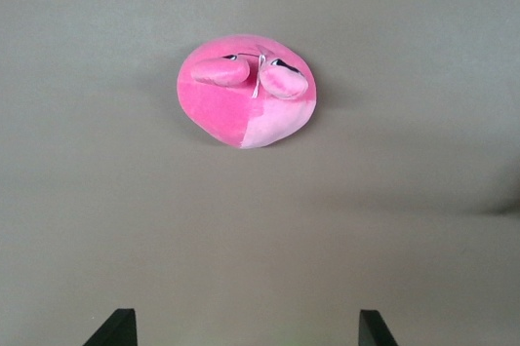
Check whether the width of the pink toy at (x=246, y=89) is under 3 inches. no
Tell me how far into the scene the pink toy at (x=246, y=89) sits, measured from the camera. I need it in inches. 16.9 inches
